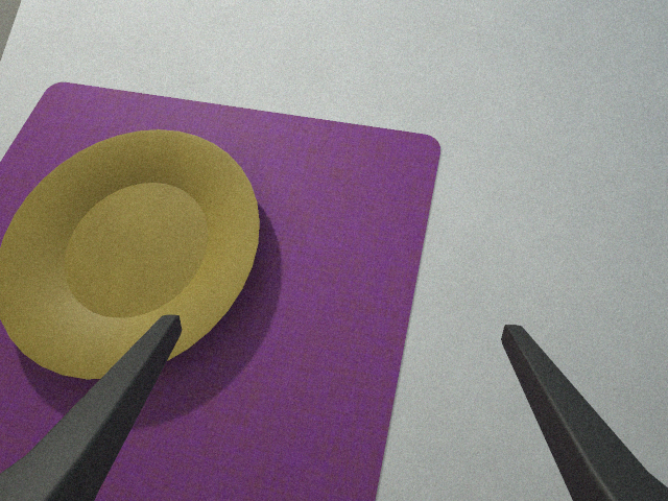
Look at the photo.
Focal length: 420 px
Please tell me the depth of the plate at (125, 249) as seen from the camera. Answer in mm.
About 278 mm
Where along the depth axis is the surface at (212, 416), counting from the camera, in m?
About 0.236 m
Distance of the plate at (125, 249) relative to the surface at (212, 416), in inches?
About 4.9 in
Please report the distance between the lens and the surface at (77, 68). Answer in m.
About 0.355 m
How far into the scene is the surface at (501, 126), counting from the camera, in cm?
About 29.1 cm
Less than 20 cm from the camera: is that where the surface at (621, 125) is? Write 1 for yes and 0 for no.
0
